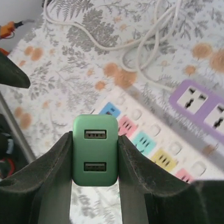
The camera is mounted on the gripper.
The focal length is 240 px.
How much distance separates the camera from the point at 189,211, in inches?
About 1.5 inches.
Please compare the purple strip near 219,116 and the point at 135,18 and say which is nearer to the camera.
The purple strip near 219,116 is the nearer one.
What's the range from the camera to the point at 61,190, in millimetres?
Estimated at 83 millimetres.
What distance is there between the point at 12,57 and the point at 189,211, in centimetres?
approx 72.2 centimetres
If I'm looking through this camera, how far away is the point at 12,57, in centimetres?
The depth is 67.2 centimetres.
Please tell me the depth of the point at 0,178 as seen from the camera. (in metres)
Its depth is about 0.521 metres.
